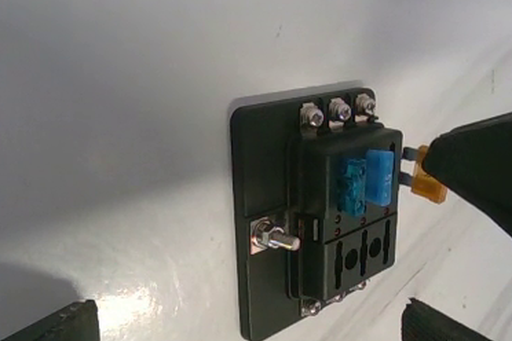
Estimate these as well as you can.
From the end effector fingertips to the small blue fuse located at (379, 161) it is 7.7 cm.
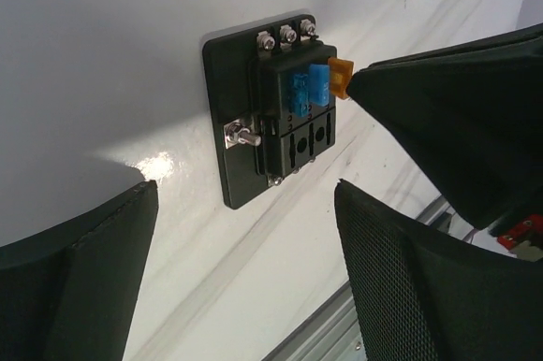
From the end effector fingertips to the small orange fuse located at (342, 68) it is 7.7 cm.
